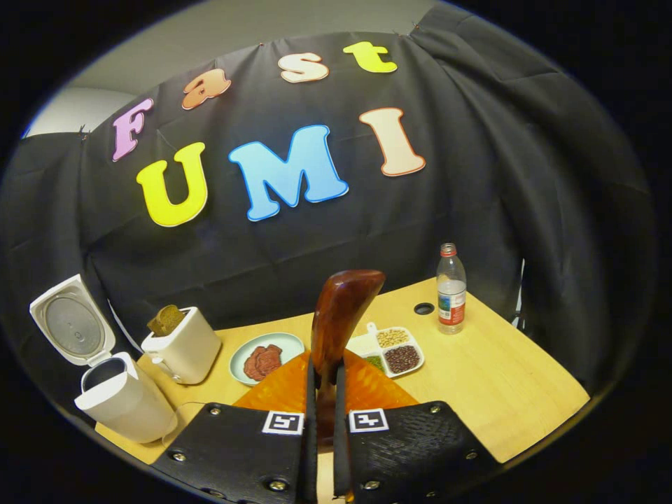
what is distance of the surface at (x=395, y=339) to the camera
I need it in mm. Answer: 472 mm
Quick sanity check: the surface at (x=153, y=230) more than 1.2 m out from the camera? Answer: no
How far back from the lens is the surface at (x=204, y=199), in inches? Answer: 26.1 in
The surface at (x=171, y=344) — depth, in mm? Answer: 373 mm
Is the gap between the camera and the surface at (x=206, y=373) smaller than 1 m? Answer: yes
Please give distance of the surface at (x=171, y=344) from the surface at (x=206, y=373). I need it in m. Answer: 0.148 m
